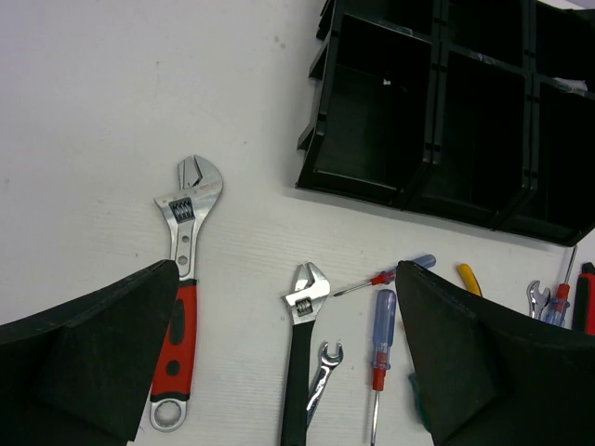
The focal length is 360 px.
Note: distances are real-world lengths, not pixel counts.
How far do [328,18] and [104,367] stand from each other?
0.410 m

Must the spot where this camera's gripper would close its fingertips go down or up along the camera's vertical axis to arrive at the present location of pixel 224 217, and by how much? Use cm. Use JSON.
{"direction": "up", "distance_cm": 2.7}

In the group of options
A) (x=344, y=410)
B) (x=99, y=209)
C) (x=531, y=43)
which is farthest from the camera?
(x=531, y=43)

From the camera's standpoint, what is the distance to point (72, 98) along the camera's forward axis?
0.349 m

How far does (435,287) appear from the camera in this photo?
109mm

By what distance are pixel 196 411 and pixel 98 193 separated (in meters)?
0.222

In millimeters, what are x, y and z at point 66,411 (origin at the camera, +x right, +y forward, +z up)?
(-51, 79, -40)

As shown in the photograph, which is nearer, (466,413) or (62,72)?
(466,413)

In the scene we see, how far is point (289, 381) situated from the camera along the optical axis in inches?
13.66

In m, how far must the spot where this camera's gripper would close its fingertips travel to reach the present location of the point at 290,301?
0.219

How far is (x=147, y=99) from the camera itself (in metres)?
0.368

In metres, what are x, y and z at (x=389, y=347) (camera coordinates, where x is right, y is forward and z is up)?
(0.093, 0.377, -0.124)

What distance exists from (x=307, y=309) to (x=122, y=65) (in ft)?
1.026

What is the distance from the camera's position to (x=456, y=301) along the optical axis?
0.096 m

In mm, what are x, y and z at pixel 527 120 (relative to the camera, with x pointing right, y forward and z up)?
(249, 393, 118)

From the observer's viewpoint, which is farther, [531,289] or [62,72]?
[531,289]

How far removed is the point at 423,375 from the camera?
0.387 feet

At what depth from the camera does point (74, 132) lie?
0.344m

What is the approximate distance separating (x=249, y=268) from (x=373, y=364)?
163 mm

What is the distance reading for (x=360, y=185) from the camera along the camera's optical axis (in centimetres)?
37.2

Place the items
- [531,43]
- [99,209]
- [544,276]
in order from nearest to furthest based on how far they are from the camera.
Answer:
[99,209] → [531,43] → [544,276]

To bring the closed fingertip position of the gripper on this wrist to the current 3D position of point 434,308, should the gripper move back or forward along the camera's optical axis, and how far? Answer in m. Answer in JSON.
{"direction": "back", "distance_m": 0.042}

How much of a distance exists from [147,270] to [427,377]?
0.100 meters

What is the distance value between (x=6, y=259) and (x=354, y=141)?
0.358m

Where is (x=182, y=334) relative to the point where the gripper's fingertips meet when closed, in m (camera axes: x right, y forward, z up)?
(-0.100, 0.175, -0.079)

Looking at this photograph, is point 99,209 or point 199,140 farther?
point 199,140

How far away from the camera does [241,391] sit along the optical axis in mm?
341
